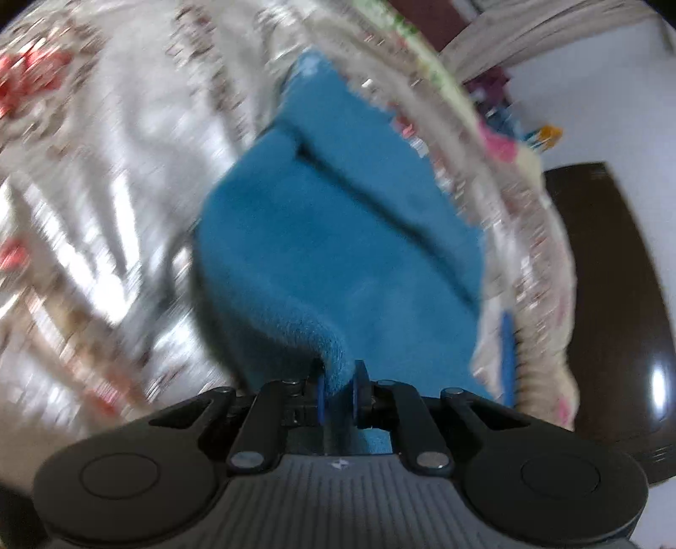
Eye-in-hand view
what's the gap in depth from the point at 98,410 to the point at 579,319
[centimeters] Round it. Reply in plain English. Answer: Subtracting the depth of the point at 98,410 from that of the point at 579,319 gives 89cm.
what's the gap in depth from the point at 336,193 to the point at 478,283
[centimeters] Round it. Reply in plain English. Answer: Subtracting the depth of the point at 336,193 from that of the point at 478,283 gives 19cm.
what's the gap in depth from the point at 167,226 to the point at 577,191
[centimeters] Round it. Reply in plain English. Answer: Subtracting the depth of the point at 167,226 from that of the point at 577,191 gives 102cm.
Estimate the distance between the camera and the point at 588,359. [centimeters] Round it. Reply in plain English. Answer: The z-distance from the camera to the point at 588,359 is 94cm.
